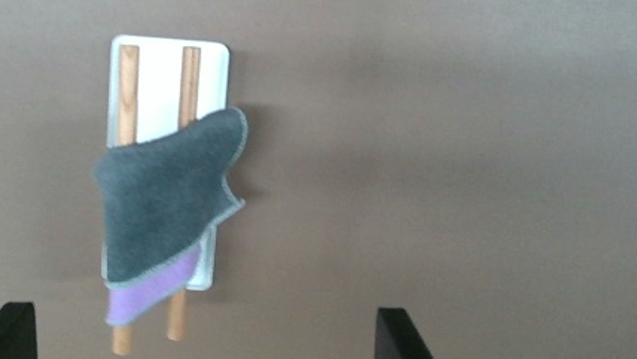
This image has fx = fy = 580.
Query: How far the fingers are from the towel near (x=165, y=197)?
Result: 27.5 cm
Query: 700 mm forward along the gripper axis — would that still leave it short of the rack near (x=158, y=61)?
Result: No
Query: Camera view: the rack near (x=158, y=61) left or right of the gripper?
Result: Left
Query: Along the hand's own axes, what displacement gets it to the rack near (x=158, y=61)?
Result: 6.8 cm left, 8.4 cm up, 37.1 cm forward
